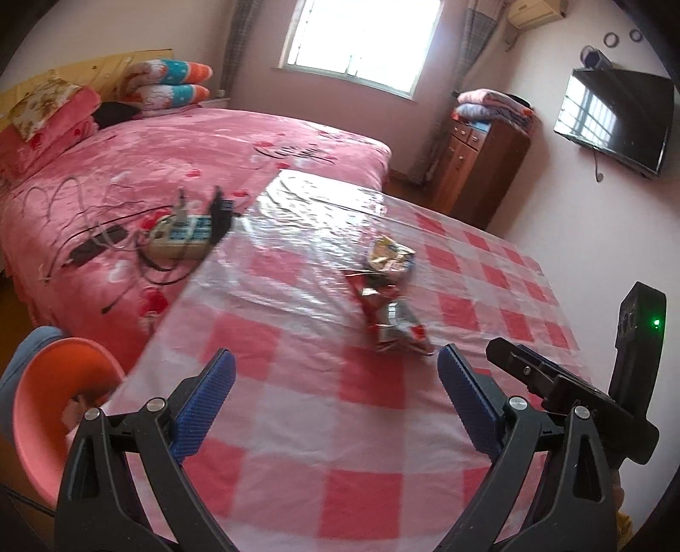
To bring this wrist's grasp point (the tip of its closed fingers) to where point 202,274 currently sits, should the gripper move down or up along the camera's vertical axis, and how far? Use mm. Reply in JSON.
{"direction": "up", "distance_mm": 37}

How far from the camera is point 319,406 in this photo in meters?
0.18

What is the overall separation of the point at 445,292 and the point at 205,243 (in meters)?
0.38

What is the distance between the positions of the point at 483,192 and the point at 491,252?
1.28 meters

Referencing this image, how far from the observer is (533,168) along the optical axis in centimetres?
111.1

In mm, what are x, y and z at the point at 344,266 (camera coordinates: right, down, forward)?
(10, -12, 314)

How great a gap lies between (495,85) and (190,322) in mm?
2845

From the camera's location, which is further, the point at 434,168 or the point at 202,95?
the point at 434,168

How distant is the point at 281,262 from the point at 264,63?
9.559 feet

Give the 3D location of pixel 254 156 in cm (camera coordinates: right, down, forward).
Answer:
(-27.8, -41.2, 78.9)

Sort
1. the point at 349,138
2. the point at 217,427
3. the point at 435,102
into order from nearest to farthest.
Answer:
the point at 217,427, the point at 349,138, the point at 435,102

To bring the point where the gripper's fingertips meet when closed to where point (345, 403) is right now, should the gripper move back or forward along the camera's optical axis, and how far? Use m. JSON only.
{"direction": "forward", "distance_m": 0.057}

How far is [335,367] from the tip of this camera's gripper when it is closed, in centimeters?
9.0

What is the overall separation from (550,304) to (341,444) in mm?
481

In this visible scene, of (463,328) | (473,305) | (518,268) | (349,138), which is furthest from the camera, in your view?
(349,138)

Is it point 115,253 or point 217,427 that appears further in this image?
point 115,253

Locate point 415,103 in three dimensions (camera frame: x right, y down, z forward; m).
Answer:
(0.779, -1.705, 2.060)

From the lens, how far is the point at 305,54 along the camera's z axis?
1993 millimetres

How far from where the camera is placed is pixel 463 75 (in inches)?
65.52

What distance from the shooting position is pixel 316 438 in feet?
0.53

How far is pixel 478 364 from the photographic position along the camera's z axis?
245 mm

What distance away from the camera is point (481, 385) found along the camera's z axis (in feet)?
0.25

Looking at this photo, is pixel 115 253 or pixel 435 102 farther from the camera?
pixel 435 102

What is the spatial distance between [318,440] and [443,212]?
6.035 feet

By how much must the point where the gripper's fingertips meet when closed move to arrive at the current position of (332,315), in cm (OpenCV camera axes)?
(-0.3, 0.3, 12.1)

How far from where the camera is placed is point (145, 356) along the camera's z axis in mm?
163

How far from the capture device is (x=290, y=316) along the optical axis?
0.784 feet
